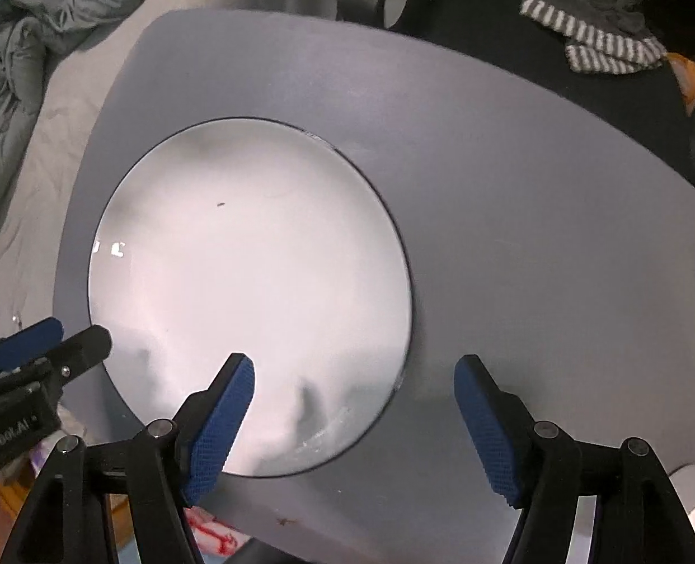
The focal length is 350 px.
range to pixel [483, 123]: 16.2 centimetres
pixel [528, 286] distance to camera: 16.4 centimetres
viewer distance to pixel [593, 218]: 15.5 centimetres
front-most of pixel [606, 326], pixel [597, 86]: pixel [606, 326]
point-to-point distance pixel [170, 386]–pixel [528, 286]: 20.2 centimetres
pixel [170, 386] depth: 16.6 centimetres
pixel [289, 353] distance from lens: 16.9 centimetres
